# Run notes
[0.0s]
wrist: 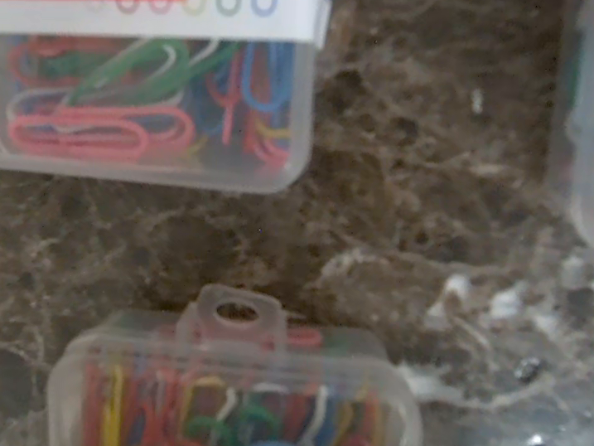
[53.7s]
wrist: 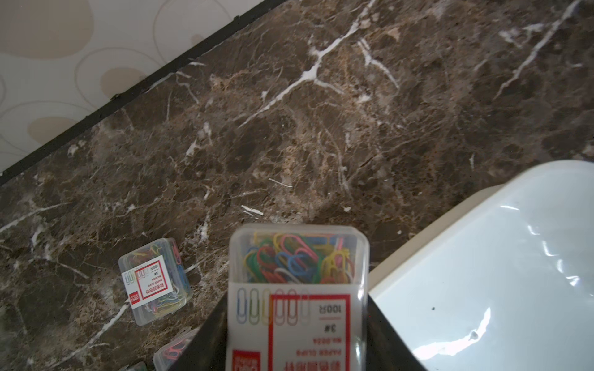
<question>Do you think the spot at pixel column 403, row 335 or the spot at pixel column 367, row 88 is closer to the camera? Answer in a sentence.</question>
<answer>Of the spot at pixel column 403, row 335 and the spot at pixel column 367, row 88, the one in front from the camera's view is the spot at pixel column 403, row 335.</answer>
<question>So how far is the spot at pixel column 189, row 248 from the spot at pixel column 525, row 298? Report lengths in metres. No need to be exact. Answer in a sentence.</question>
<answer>The direct distance between the spot at pixel column 189, row 248 and the spot at pixel column 525, row 298 works out to 0.34 meters.</answer>
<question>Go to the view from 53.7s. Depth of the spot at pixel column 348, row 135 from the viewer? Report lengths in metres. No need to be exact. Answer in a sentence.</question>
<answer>By my estimate, the spot at pixel column 348, row 135 is 0.23 meters from the camera.</answer>
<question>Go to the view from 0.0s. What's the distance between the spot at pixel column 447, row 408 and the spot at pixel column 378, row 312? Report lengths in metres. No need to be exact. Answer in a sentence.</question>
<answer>The vector from the spot at pixel column 447, row 408 to the spot at pixel column 378, row 312 has a length of 0.02 meters.</answer>
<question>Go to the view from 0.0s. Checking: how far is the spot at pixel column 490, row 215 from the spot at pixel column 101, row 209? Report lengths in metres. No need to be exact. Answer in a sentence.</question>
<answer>The distance from the spot at pixel column 490, row 215 to the spot at pixel column 101, row 209 is 0.07 meters.</answer>
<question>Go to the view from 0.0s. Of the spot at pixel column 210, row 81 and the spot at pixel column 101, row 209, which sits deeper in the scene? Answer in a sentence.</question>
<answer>Comparing how far the spot at pixel column 210, row 81 and the spot at pixel column 101, row 209 are from the camera, the farther is the spot at pixel column 101, row 209.</answer>
